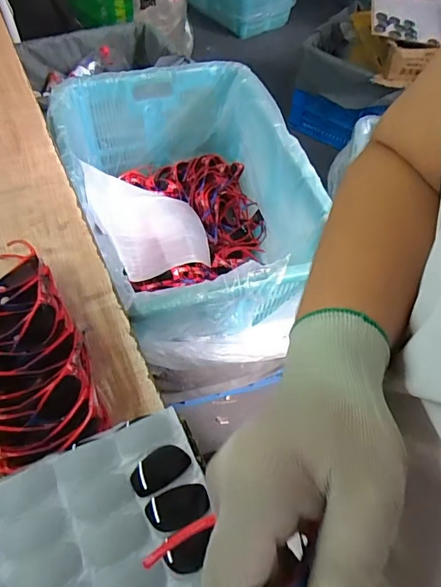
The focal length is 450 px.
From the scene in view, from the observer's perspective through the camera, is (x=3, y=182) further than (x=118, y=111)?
No

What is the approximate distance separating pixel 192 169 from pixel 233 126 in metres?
0.16

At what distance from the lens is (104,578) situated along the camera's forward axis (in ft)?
1.22

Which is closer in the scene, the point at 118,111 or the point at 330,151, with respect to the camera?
the point at 118,111

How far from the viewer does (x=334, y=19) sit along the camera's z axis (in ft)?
7.12

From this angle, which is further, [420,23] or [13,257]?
[420,23]

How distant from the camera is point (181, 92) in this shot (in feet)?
3.71

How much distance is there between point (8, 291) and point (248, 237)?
2.353 ft

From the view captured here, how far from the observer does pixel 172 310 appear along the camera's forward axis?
0.72 metres

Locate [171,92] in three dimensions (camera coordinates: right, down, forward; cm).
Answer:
(-12.2, -50.6, 112.4)

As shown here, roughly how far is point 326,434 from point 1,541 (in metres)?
0.34

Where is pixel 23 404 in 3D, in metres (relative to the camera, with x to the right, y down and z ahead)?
(-0.219, 0.123, 0.507)

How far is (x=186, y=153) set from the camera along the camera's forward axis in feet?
4.18

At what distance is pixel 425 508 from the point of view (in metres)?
0.23

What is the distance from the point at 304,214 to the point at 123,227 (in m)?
0.41

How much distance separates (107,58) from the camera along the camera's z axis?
200.3cm

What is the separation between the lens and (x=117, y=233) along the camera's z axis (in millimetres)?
1020

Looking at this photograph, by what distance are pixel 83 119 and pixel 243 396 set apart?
91.3 cm

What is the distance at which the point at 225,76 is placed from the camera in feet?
3.75

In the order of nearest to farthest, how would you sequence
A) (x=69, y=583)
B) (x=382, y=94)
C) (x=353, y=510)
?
(x=353, y=510), (x=69, y=583), (x=382, y=94)

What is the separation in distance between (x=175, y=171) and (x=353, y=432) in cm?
112.4

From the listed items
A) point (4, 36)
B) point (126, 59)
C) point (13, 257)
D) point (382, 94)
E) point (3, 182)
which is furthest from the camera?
point (126, 59)

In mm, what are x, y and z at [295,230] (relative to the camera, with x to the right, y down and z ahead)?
(161, -135, 956)
